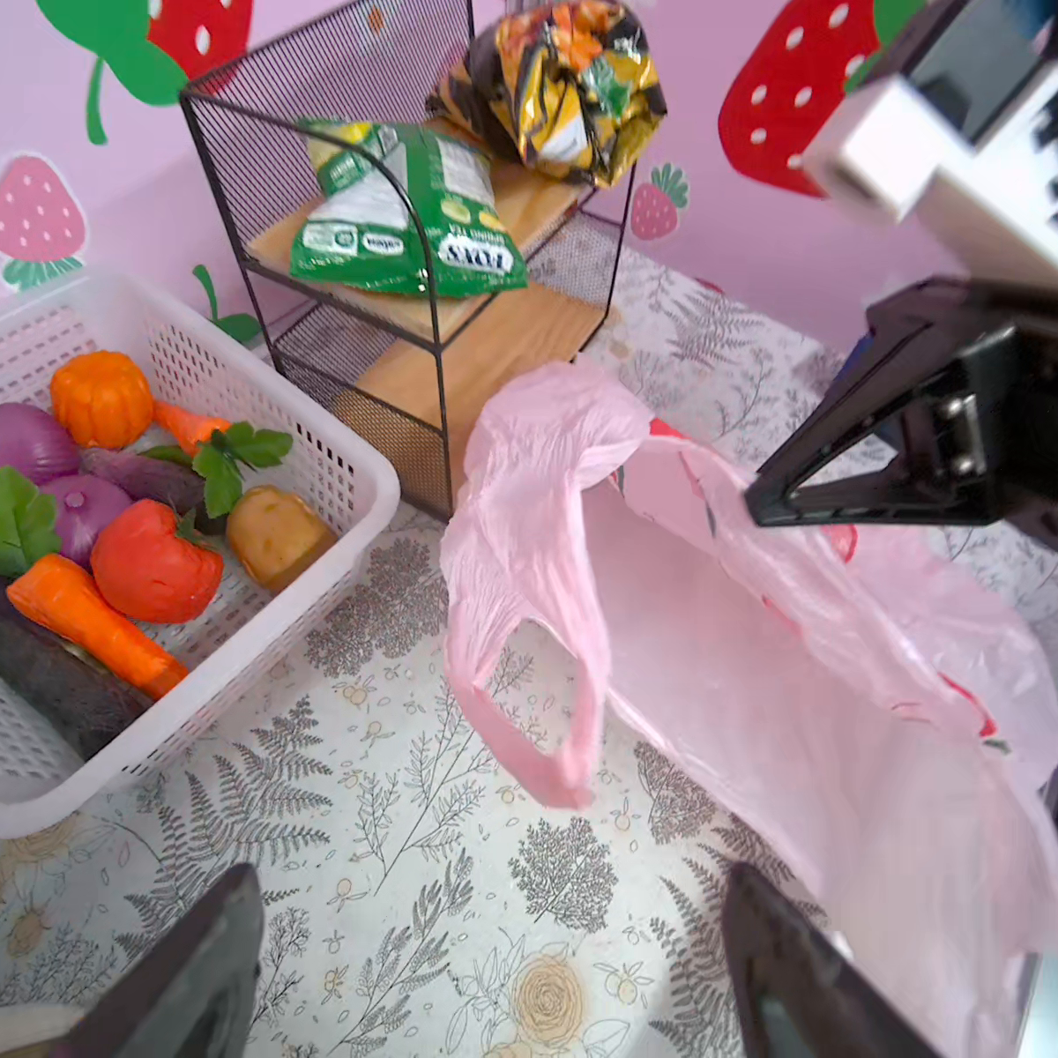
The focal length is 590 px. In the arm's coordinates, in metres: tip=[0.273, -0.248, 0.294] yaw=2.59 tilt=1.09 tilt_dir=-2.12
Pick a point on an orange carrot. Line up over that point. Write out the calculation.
Orange carrot: pixel (54, 592)
Where the gripper would land: (487, 976)
Error right in the image ≈ -0.268 m
Error up in the image ≈ 0.183 m
Image right, in the arm's axes = (cos(yaw), sin(yaw)) = (cos(2.59), sin(2.59)) = (-0.852, 0.524)
Image up, in the arm's axes = (-sin(yaw), cos(yaw)) = (-0.524, -0.852)
Move = error right × image right + error up × image up = -0.268 × (-0.852, 0.524) + 0.183 × (-0.524, -0.852) = (0.132, -0.296) m
New position = tip + move = (0.273, -0.248) + (0.132, -0.296) = (0.405, -0.544) m
Distance to move = √(0.132² + (-0.296)²) = 0.324 m
Lined up before the move (within 0.02 m)? 0.324 ≥ 0.02, so no
